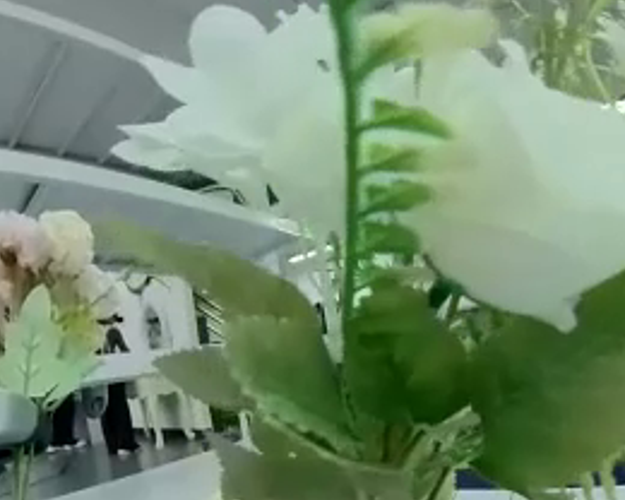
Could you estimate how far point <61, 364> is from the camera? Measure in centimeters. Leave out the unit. 18.4
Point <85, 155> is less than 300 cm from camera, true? yes
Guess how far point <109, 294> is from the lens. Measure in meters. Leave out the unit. 0.235
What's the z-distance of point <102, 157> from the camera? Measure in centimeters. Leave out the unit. 138.1
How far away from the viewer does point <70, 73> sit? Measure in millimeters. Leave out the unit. 967
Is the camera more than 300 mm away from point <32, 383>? no
